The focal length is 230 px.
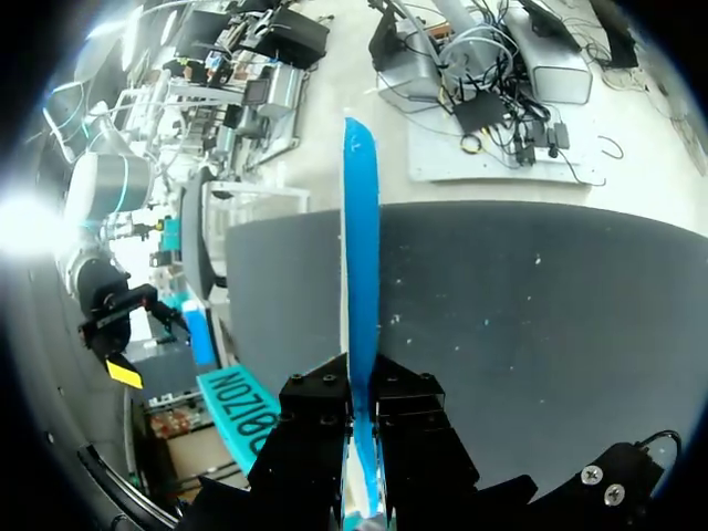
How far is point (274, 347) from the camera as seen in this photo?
418 mm

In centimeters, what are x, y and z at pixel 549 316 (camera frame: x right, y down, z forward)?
(13.9, 3.3, 12.9)

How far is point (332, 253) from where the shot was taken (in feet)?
0.90

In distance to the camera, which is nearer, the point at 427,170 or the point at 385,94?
the point at 385,94

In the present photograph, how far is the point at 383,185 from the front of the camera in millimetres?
1062

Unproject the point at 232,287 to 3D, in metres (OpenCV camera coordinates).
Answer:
(-0.340, 0.040, 0.556)

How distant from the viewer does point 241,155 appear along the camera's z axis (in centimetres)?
228.8

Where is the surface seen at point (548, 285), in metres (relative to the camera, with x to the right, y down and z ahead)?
(0.135, 0.010, 0.129)

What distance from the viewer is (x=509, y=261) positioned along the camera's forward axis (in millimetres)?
149

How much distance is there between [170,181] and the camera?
9.175ft

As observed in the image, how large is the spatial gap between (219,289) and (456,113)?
4.708 ft

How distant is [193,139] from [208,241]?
2.90 m

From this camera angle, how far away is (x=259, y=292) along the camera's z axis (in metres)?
0.43

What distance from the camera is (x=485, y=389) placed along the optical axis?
16.6 cm

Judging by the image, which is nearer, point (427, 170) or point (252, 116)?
point (427, 170)

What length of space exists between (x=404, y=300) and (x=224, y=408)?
49.6 centimetres

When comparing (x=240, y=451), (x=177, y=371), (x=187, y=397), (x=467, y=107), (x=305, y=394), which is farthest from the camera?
(x=187, y=397)

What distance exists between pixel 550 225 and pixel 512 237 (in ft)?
0.11

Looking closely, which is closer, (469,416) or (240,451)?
(469,416)

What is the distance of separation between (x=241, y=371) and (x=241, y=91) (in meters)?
2.04

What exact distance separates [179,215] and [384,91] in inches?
95.69

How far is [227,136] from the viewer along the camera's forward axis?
2208 millimetres

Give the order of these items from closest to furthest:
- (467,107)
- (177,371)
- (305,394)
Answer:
(305,394) → (467,107) → (177,371)
